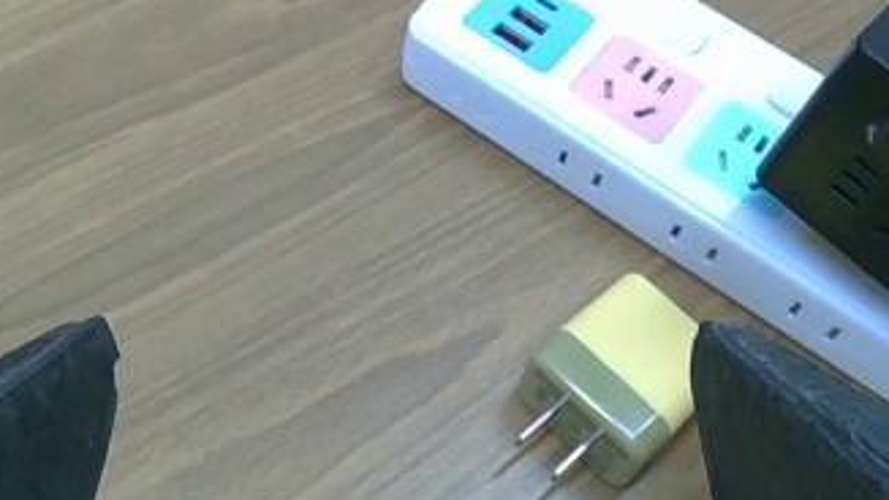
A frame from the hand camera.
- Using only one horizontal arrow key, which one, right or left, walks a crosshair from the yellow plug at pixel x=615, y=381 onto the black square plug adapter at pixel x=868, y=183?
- right
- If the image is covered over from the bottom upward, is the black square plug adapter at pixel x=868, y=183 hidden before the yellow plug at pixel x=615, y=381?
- no
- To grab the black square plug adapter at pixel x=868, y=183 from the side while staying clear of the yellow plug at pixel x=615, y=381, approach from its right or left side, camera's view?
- right
